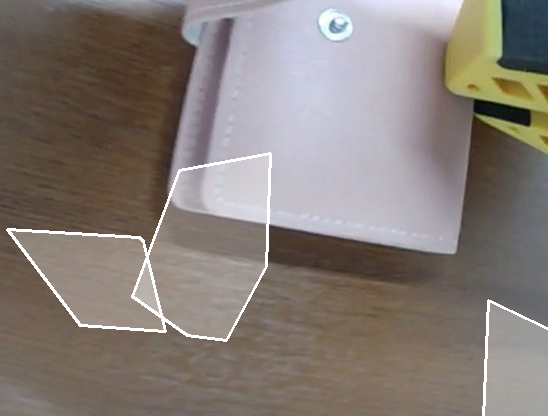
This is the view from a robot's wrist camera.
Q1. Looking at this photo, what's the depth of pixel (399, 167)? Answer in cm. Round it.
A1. 13

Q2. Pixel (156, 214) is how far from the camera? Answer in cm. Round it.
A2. 14

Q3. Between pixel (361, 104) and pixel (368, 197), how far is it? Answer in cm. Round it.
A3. 2

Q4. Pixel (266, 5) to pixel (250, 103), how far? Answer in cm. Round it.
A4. 3

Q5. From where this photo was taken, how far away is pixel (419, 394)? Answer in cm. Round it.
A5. 15

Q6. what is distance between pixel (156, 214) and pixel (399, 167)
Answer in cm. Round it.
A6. 6

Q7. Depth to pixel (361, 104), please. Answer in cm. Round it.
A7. 13

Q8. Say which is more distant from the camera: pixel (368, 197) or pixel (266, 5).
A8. pixel (368, 197)

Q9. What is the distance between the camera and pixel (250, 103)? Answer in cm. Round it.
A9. 12

